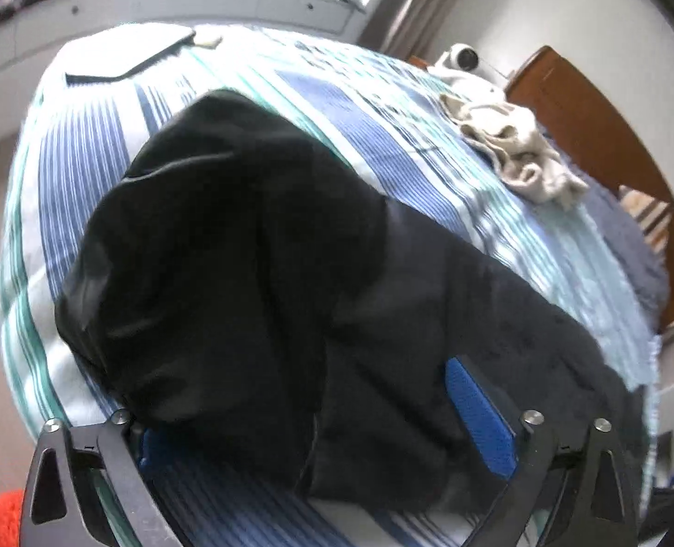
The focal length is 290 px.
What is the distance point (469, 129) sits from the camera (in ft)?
1.09

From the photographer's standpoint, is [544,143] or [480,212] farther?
[544,143]

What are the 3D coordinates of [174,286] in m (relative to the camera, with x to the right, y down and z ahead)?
(-0.047, 0.004, 0.074)

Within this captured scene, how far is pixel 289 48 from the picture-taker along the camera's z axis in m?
0.27

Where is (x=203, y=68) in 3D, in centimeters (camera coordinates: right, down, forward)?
(-10.9, -17.1, 17.4)

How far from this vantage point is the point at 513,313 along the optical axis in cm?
15.5

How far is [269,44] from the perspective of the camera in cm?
25.6

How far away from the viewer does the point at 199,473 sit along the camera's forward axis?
6.5 centimetres

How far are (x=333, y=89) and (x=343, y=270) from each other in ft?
0.69

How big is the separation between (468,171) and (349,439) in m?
0.27

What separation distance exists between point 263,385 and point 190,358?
0.02 meters

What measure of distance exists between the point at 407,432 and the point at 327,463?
0.03 m

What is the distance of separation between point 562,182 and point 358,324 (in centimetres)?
56.4

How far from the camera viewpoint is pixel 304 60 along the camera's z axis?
25.4 cm

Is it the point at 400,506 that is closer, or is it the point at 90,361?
the point at 90,361

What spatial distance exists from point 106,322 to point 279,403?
57 mm

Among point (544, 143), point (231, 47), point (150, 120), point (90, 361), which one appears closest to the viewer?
point (90, 361)

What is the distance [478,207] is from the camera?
0.23 m

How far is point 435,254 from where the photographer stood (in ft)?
0.45

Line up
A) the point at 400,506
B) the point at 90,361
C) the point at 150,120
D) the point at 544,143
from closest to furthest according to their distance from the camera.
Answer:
1. the point at 90,361
2. the point at 400,506
3. the point at 150,120
4. the point at 544,143

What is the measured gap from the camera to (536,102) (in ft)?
3.50

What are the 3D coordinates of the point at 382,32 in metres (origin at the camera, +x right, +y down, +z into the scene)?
(0.301, -1.497, 1.290)

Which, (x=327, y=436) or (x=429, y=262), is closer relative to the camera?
(x=327, y=436)
